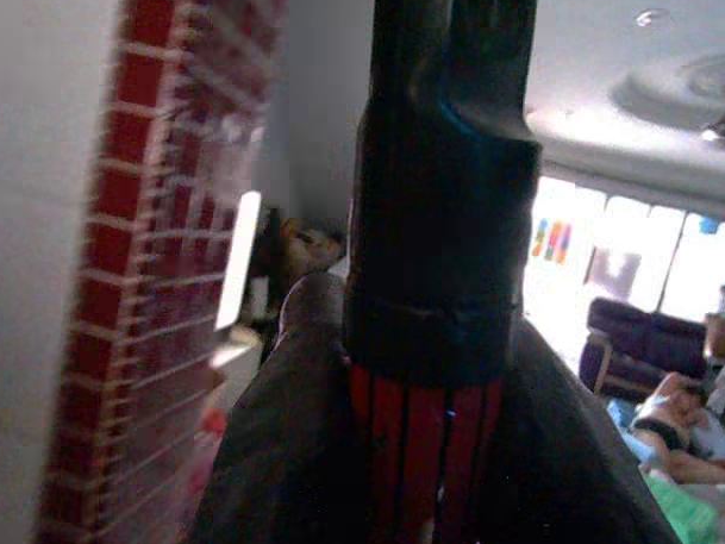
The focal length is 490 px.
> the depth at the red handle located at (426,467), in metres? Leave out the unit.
0.059
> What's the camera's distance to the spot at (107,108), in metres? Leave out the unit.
0.411
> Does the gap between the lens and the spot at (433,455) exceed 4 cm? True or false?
true
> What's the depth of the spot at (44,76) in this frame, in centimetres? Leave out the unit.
44.9
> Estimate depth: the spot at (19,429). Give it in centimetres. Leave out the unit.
49.4
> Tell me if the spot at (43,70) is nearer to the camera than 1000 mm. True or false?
true
